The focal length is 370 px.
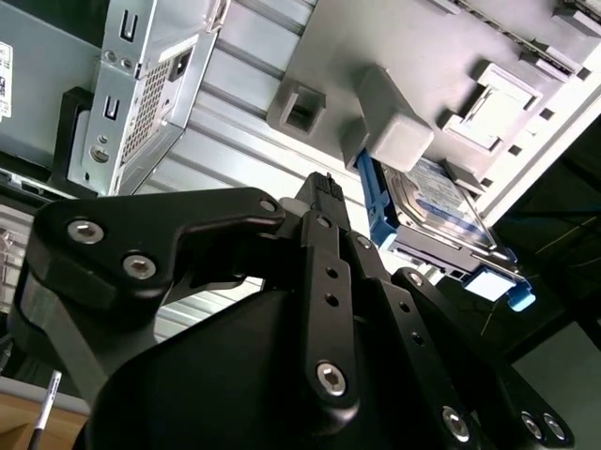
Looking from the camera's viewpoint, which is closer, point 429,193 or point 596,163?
point 429,193

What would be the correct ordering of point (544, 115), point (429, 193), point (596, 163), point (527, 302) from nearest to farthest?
point (527, 302) → point (429, 193) → point (544, 115) → point (596, 163)

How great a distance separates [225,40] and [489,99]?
0.750 feet

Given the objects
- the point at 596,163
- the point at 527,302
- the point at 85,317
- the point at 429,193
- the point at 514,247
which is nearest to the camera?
the point at 85,317

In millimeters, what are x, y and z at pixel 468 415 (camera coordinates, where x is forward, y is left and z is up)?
(70, -32, -37)

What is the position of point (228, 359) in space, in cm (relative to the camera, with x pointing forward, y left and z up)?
(6.8, 1.3, -2.5)

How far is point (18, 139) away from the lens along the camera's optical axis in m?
0.195

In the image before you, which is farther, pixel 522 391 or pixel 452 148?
pixel 452 148

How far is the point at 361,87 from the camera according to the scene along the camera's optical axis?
1.056ft

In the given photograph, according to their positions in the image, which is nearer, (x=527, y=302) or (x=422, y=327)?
(x=422, y=327)

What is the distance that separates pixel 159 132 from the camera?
312 mm

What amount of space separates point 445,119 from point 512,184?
0.379 ft

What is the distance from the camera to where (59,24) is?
0.168 m

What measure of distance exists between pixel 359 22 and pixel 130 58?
205 millimetres

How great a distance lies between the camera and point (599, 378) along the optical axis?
144.5cm

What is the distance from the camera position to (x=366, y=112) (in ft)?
0.882

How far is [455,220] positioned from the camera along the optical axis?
263mm

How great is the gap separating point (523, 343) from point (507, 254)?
183.0cm

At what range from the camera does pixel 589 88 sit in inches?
12.77

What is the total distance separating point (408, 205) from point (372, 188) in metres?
0.036

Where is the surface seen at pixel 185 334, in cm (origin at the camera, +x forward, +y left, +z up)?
(6.9, 2.1, -2.1)

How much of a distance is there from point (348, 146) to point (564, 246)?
4.829 feet

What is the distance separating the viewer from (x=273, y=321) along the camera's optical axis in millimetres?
82
